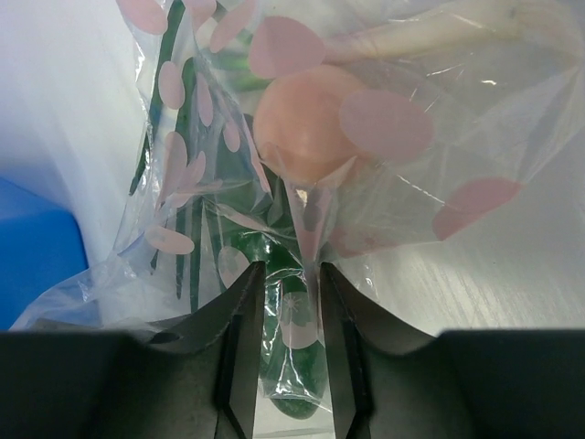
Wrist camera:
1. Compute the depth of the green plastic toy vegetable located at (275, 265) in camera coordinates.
0.165 meters
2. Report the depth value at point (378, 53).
0.135 meters
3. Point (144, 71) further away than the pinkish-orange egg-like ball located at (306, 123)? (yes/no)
yes
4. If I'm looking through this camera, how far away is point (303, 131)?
0.143 meters
